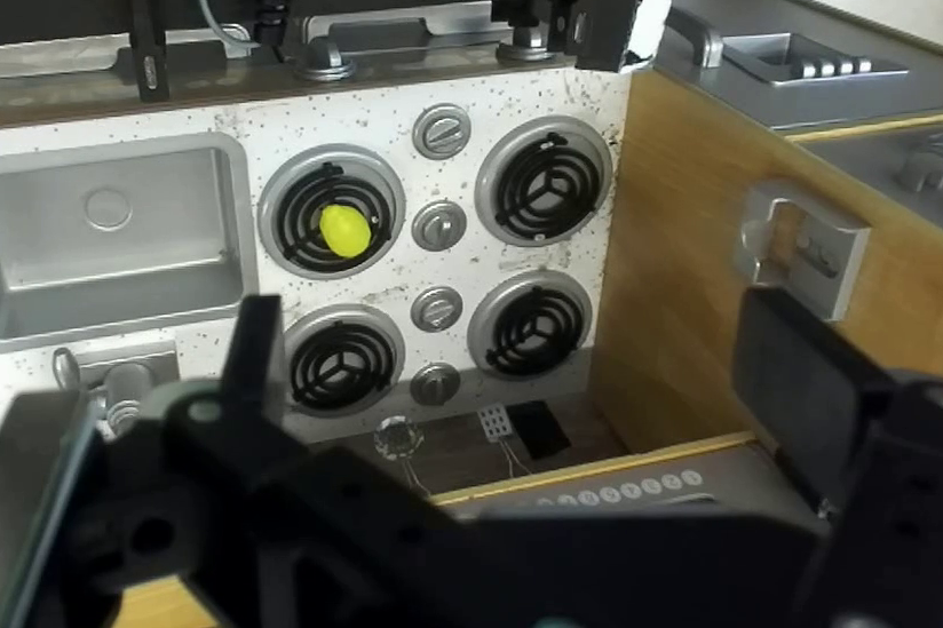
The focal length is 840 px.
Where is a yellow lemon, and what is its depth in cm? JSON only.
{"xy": [342, 223], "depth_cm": 71.8}
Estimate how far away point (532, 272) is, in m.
0.840
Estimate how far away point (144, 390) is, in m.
0.745
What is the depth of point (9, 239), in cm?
75.7
